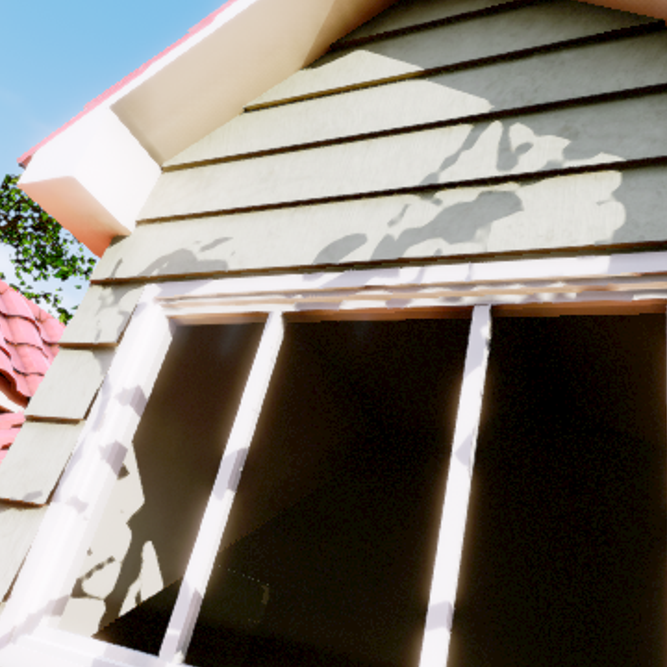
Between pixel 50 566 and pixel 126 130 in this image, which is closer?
pixel 50 566

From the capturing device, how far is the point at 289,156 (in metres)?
2.00

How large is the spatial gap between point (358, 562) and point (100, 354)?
19.9 ft

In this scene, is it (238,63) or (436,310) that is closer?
(436,310)

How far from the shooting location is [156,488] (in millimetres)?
2164

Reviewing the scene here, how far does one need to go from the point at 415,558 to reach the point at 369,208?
19.4ft

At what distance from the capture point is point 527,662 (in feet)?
21.8

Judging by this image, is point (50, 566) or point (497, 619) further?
point (497, 619)

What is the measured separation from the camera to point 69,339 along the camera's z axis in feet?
6.31

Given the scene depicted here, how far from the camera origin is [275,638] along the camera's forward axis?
850 cm

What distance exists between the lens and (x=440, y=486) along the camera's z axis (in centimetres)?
619

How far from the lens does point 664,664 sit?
5.85 metres

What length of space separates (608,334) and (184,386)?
2.26 metres

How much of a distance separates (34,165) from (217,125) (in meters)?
0.64

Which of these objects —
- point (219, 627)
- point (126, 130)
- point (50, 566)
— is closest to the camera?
point (50, 566)

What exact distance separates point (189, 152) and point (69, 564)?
1.44 m

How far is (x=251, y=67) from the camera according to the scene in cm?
217

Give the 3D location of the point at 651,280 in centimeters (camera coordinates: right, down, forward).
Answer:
(68, -11, 126)

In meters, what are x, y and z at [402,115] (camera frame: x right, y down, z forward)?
(0.22, -0.66, 1.86)

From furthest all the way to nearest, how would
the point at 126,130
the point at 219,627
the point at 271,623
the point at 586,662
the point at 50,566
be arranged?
1. the point at 271,623
2. the point at 586,662
3. the point at 219,627
4. the point at 126,130
5. the point at 50,566

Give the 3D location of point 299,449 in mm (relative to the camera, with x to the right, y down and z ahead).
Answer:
(-176, 613, 3076)

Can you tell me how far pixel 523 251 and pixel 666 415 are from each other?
8.06 ft

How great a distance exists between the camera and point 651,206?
1335 mm
